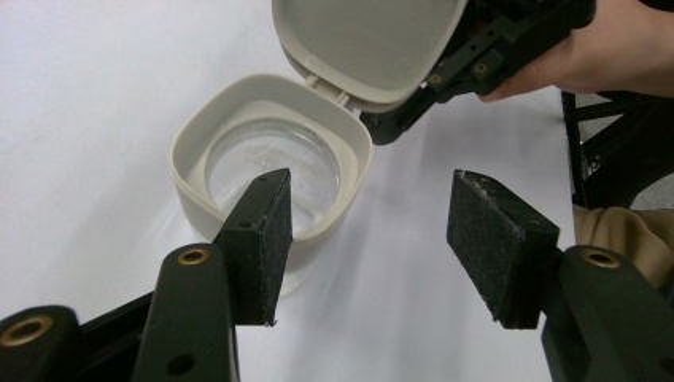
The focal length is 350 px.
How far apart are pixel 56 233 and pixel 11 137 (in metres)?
0.08

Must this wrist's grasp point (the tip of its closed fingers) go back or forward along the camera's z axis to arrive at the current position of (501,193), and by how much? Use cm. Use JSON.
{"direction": "back", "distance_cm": 2.4}

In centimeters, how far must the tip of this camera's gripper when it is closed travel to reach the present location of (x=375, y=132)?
9.3

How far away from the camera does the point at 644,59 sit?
200mm

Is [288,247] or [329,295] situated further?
[329,295]

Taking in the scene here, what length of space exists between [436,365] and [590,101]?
150.1cm

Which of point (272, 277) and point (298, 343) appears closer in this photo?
point (272, 277)

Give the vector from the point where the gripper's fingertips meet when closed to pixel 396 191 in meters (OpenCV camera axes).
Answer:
(0.036, -0.002, 0.157)

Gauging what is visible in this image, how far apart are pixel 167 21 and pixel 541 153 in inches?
14.15

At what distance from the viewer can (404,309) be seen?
0.23m

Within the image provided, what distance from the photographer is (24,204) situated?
0.21 m

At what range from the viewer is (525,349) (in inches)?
9.21

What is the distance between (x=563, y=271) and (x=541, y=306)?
0.01 meters

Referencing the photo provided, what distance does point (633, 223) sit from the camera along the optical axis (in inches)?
13.15

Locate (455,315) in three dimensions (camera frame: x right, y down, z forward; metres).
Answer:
(0.080, 0.085, 0.234)

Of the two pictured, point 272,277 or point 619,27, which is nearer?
point 272,277

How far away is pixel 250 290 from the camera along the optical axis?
75 mm

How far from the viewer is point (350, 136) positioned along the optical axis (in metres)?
0.16

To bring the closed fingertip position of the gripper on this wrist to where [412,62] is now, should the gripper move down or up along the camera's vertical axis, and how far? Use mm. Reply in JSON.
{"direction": "up", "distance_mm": 64}

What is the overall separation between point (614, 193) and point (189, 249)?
53.5 cm

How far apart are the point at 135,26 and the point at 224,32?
72 millimetres

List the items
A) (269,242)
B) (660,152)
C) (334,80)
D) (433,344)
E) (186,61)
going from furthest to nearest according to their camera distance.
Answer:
(660,152) → (186,61) → (433,344) → (334,80) → (269,242)

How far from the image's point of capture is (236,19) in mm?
317

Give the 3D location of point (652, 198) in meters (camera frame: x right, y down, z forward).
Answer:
(1.150, 0.025, 1.247)

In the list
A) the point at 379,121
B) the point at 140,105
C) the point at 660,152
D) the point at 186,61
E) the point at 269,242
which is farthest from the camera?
the point at 660,152

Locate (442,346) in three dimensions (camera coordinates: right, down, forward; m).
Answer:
(0.068, 0.100, 0.222)

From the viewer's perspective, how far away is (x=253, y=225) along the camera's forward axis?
75 mm
